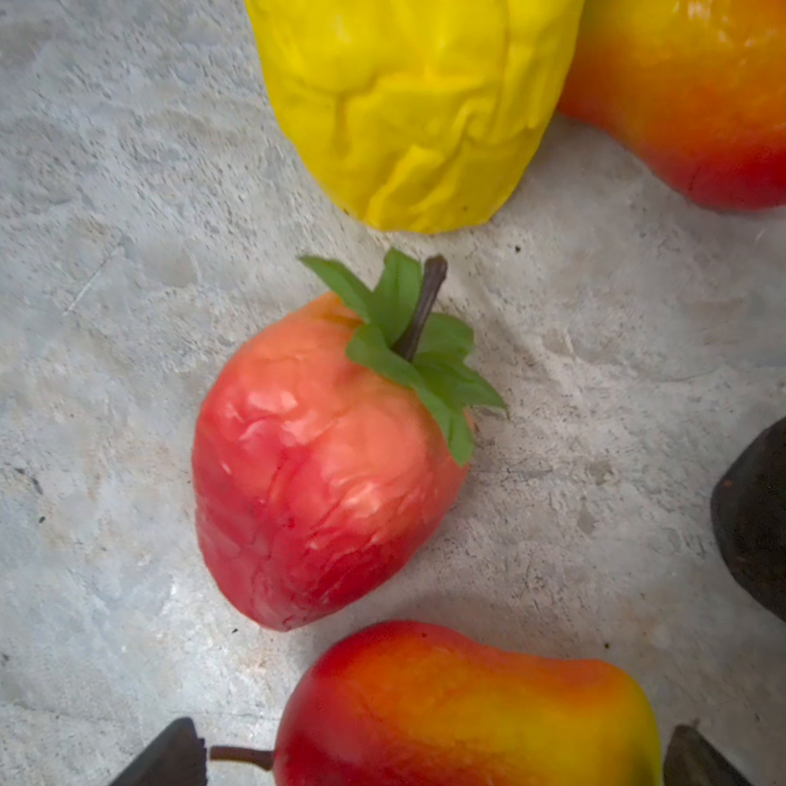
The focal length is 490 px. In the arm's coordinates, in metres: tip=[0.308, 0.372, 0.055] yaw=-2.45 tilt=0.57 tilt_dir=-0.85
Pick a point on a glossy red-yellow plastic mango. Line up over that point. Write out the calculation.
Glossy red-yellow plastic mango: at (469, 754)
Going straight down, the gripper lands at: (452, 742)
Gap right in the image ≈ 0.003 m
Gap up in the image ≈ -0.001 m
Image right, in the arm's axes = (cos(yaw), sin(yaw)) = (cos(-2.45), sin(-2.45)) = (-0.770, -0.638)
Image up, in the arm's axes = (-sin(yaw), cos(yaw)) = (0.638, -0.770)
Move = gap right * image right + gap up * image up = 0.003 * (-0.770, -0.638) + (-0.001) * (0.638, -0.770) = (-0.003, -0.001) m
Target = tip + move = (0.308, 0.372) + (-0.003, -0.001) = (0.305, 0.371) m
Length of the move = sqrt((-0.003)^2 + (-0.001)^2) = 0.003 m
Already lined up (within 0.02 m)? 0.003 < 0.02, so yes
